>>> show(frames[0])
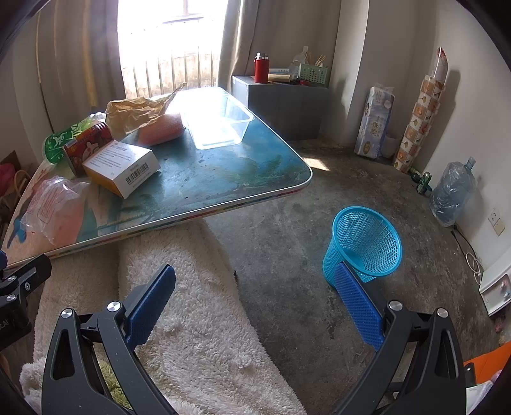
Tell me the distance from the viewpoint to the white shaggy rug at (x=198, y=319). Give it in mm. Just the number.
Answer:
149
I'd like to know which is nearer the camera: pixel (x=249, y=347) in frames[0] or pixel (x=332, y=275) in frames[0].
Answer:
pixel (x=249, y=347) in frames[0]
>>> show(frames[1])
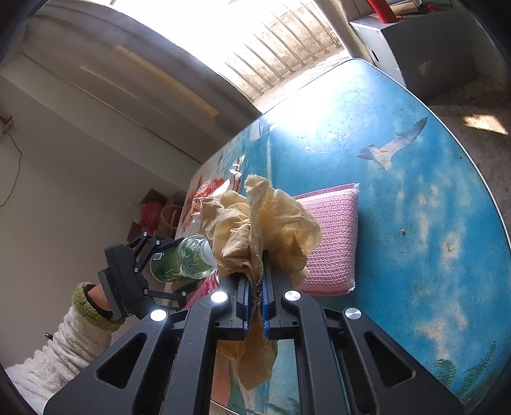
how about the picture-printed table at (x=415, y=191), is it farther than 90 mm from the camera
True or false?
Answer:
True.
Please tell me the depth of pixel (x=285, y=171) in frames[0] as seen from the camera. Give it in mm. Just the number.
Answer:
254
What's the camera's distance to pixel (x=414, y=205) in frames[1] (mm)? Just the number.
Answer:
133
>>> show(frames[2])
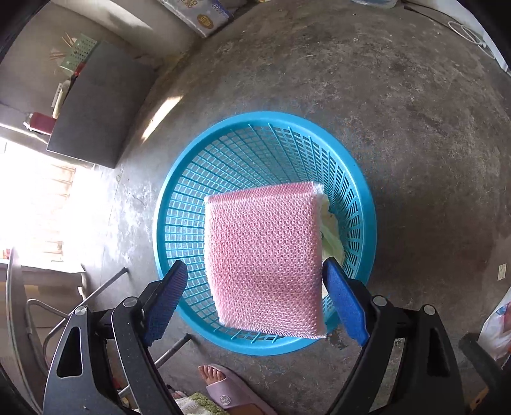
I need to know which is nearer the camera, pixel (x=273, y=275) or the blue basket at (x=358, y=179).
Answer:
pixel (x=273, y=275)
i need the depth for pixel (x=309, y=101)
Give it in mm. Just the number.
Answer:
385
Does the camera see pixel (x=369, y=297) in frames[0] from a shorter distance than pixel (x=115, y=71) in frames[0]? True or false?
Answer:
True.
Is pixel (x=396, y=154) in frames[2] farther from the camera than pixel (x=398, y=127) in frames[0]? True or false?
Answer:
False.
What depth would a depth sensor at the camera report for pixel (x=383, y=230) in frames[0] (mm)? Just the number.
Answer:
556
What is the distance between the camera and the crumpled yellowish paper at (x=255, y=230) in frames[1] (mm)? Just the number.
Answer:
95
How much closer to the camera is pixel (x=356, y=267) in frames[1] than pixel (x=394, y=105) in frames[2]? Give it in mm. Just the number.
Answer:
139
